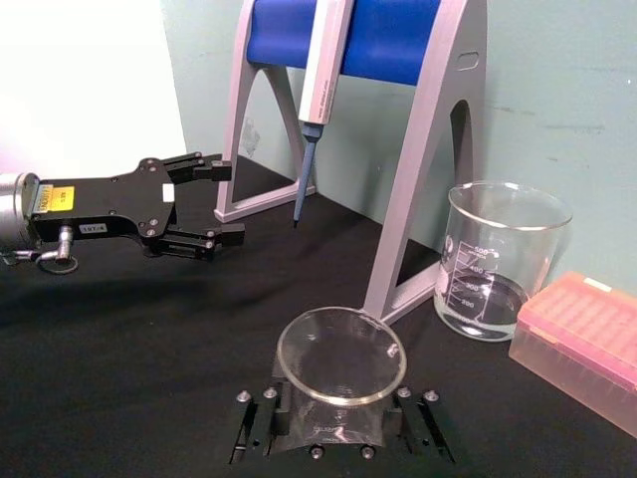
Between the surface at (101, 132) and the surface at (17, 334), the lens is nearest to the surface at (17, 334).
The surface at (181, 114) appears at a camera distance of 38.7 inches.
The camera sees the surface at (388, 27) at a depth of 12.4 inches.
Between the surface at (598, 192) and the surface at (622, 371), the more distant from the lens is the surface at (598, 192).
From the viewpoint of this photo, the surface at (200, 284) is 16.4 inches away.
